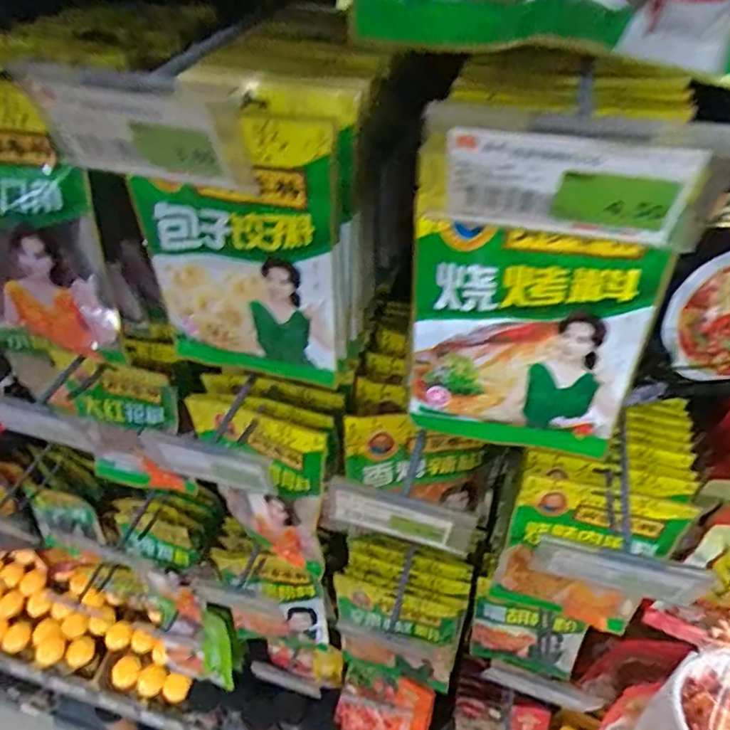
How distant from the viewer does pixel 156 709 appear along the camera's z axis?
3.208 feet

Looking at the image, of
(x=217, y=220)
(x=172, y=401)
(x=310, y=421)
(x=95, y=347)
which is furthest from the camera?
(x=172, y=401)

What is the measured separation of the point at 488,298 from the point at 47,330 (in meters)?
0.315

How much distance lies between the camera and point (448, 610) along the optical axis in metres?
0.615

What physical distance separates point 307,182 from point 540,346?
0.496 feet

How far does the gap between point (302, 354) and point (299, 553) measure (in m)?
0.258

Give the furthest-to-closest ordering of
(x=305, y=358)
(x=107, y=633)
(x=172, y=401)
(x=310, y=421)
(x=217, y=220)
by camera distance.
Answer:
1. (x=107, y=633)
2. (x=172, y=401)
3. (x=310, y=421)
4. (x=305, y=358)
5. (x=217, y=220)

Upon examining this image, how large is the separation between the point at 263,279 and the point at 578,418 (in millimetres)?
202

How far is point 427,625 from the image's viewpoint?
2.061ft

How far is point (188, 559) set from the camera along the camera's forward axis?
693mm

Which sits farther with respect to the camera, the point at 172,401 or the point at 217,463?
the point at 172,401

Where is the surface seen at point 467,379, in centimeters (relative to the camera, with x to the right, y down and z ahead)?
(6.0, 0.8, 32.5)

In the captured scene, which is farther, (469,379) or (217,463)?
(217,463)

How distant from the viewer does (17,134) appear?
13.25 inches

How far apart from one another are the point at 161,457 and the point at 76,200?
18.6cm

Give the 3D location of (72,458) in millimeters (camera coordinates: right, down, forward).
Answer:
(-383, 122, 730)

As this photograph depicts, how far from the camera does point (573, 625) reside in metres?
0.626

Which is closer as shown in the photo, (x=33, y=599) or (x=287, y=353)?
(x=287, y=353)

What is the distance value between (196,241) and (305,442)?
0.195 meters

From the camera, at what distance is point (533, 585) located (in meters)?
0.495

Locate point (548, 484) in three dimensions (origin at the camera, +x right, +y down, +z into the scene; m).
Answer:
(0.140, 0.091, 0.424)

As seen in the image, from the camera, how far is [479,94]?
32.5 cm

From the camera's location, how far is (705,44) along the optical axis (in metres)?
0.190
